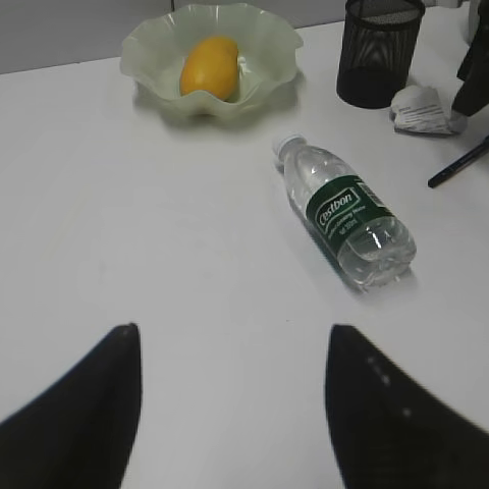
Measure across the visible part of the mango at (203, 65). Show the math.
Real size ≈ 6.1 cm
Edge pixels: (185, 63), (237, 70)
Size in pixels = √((237 − 185)² + (70 − 63)²) = 52 px
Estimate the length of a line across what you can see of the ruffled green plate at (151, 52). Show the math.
Real size ≈ 19.9 cm
Edge pixels: (120, 62), (295, 62)
Size in pixels = 295 − 120 = 175 px
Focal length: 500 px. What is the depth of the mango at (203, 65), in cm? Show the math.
Distance from the camera = focal length × real size ÷ size in pixels = 500 × 6.1 ÷ 52 = 58.7 cm
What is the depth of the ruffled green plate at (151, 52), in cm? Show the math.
Distance from the camera = focal length × real size ÷ size in pixels = 500 × 19.9 ÷ 175 = 56.9 cm
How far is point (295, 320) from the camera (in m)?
0.401
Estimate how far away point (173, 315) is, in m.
0.409
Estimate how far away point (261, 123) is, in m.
0.572
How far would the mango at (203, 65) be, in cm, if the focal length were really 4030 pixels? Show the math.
Distance from the camera = focal length × real size ÷ size in pixels = 4030 × 6.1 ÷ 52 = 472.8 cm
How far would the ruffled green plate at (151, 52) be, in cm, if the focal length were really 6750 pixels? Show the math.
Distance from the camera = focal length × real size ÷ size in pixels = 6750 × 19.9 ÷ 175 = 767.6 cm
